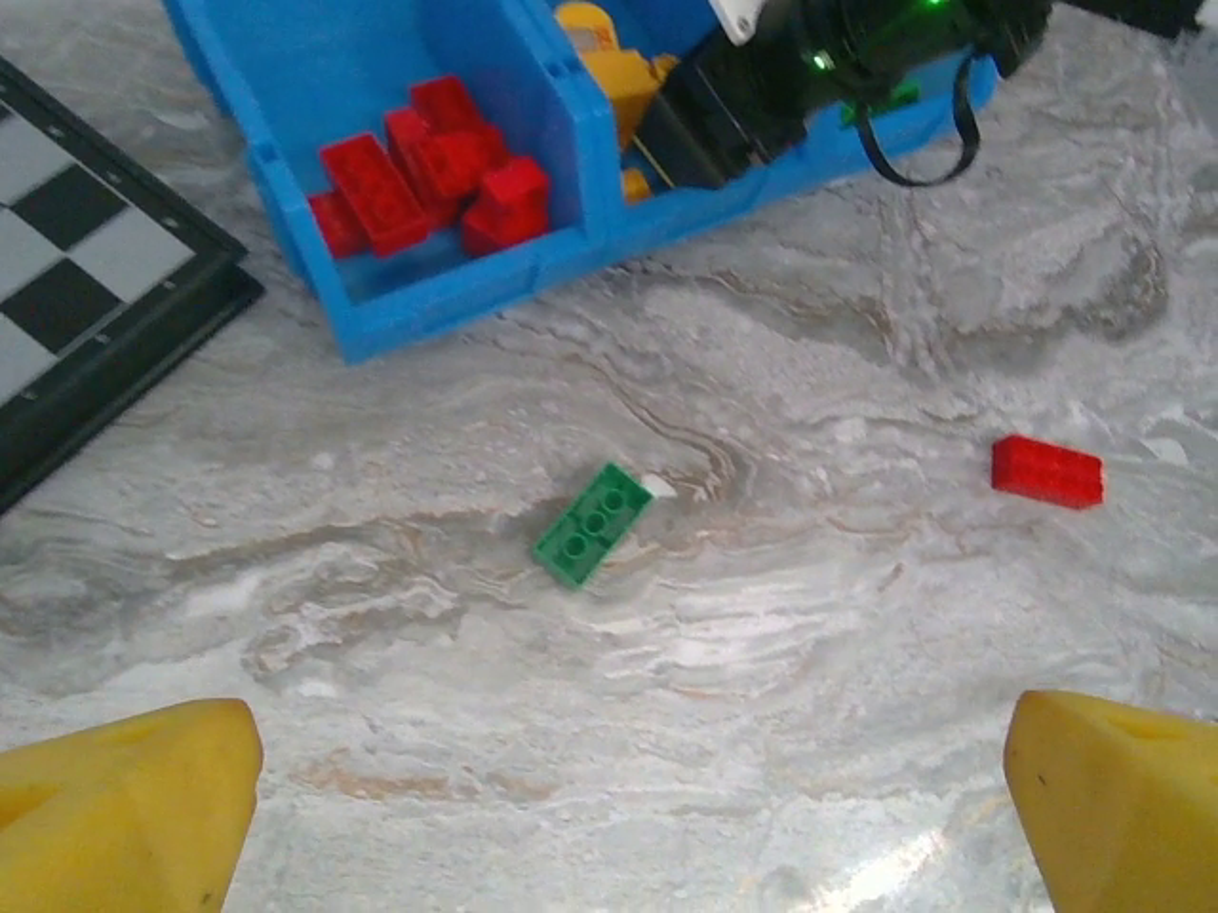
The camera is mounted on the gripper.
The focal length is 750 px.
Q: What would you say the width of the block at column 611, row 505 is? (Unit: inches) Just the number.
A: 1.3
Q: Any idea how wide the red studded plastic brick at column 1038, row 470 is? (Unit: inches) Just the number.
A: 1.4
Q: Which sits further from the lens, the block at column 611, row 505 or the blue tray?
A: blue tray
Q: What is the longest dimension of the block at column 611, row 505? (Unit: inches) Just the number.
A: 2.6
